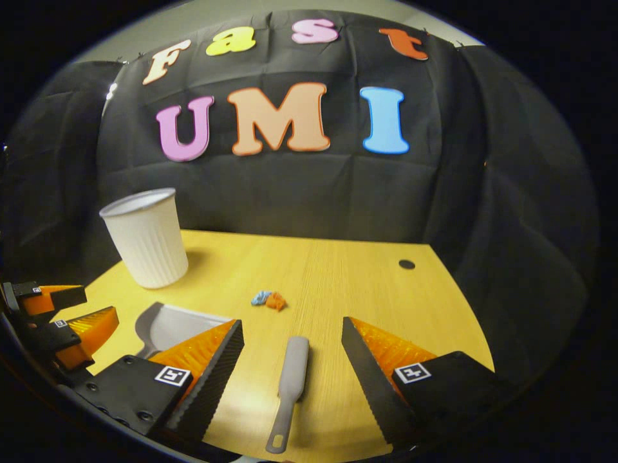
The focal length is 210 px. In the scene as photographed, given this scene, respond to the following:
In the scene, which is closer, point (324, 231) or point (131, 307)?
point (131, 307)

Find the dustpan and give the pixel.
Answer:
(170, 325)

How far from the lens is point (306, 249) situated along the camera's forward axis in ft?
1.957

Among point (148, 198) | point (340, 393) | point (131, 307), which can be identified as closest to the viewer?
point (340, 393)

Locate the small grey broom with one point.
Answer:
(290, 382)

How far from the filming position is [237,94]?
463 mm

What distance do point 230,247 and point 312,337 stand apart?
0.406 metres

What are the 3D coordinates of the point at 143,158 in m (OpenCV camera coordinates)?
(-0.605, -0.339, 0.573)

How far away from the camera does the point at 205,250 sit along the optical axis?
570 millimetres

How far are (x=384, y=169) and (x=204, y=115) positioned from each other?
1.846ft

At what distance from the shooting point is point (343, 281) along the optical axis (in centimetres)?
45.2

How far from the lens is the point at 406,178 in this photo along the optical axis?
56.6cm

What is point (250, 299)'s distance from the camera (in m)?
0.388

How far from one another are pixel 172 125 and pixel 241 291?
64.2cm

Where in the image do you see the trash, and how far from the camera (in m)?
(271,301), 0.369 m

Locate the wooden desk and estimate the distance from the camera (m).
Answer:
(331,270), 0.500 m

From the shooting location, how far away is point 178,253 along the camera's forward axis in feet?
1.368

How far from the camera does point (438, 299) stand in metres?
0.390

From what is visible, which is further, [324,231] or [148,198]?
[324,231]

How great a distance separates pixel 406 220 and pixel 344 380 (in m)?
0.546

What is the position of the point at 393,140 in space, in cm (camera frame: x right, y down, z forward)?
(23.9, -29.1, 51.0)
